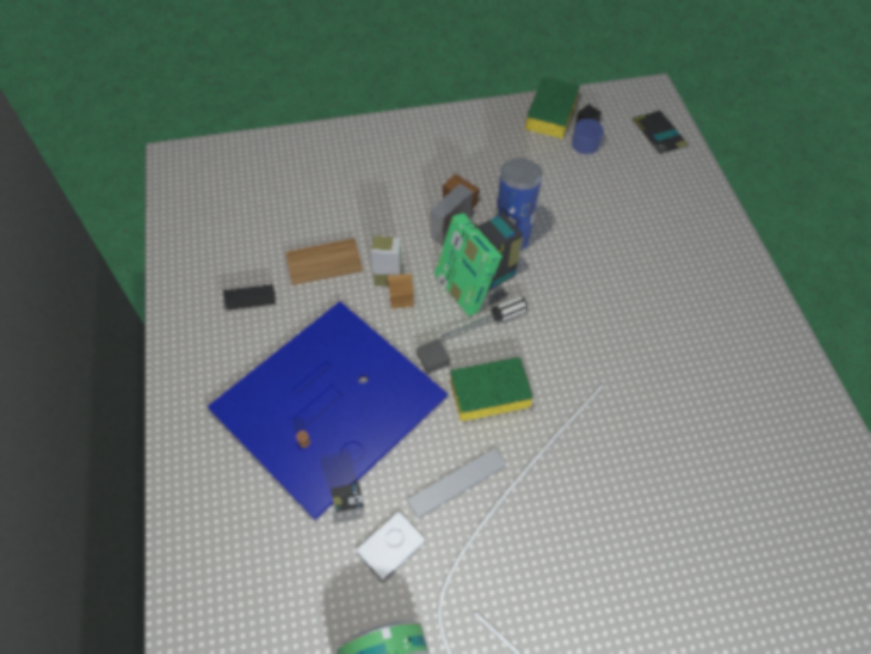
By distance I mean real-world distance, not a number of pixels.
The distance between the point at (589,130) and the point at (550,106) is 7.6 cm.
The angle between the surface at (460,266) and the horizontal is 74 degrees.
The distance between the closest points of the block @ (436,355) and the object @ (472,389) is 2.0 cm.
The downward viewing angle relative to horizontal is 58 degrees.
